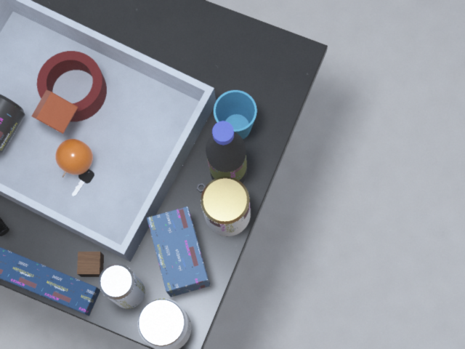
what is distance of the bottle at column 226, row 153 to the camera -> 1.37 metres
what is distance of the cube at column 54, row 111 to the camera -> 1.47 metres
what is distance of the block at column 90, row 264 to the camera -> 1.48 metres
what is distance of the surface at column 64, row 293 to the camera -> 1.47 metres
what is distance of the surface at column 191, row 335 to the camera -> 1.48 metres
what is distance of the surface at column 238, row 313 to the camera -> 2.11 metres
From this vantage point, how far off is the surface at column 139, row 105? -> 1.58 metres
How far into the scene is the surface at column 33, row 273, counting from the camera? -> 1.48 metres
